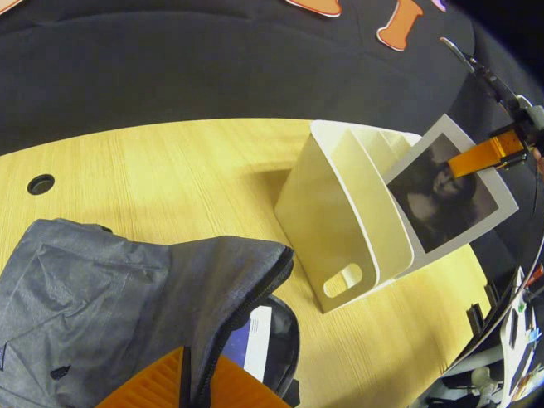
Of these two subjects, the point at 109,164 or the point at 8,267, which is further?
the point at 109,164

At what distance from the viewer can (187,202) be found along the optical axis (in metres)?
0.421

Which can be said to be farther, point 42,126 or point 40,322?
point 42,126

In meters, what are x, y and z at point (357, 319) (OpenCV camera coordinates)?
(0.156, 0.203, 0.388)

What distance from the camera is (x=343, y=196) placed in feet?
1.071

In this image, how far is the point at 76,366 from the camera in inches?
6.64

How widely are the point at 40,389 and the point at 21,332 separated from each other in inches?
3.25

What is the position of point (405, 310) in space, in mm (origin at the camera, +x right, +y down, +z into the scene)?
(281, 212, 440)

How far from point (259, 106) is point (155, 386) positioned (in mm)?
667

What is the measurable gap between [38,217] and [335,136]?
19.71 inches

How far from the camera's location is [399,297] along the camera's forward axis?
45.5 cm

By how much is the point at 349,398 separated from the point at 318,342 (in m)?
0.124

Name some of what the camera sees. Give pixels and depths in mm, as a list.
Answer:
- white bookshelf [349,223]: 322 mm
- wooden table [158,164]: 462 mm
- blue cover [252,337]: 260 mm
- gray schoolbag [92,318]: 217 mm

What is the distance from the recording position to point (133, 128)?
512mm

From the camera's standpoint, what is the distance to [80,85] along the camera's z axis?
0.351 metres

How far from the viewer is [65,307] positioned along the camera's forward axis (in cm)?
20.9

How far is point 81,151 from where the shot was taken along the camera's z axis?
1.407ft

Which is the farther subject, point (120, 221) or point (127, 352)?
point (120, 221)
